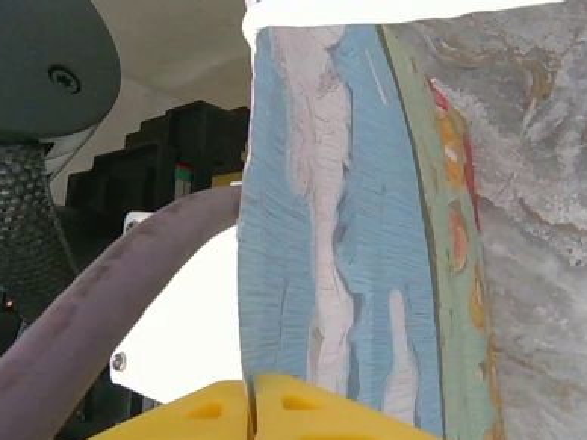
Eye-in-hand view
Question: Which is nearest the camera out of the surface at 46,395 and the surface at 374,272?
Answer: the surface at 46,395

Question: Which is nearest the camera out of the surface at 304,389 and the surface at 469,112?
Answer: the surface at 304,389

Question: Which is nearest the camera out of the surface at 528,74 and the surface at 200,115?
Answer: the surface at 200,115

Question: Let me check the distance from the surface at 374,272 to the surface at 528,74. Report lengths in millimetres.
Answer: 232 mm

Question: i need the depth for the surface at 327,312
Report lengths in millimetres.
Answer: 126 mm

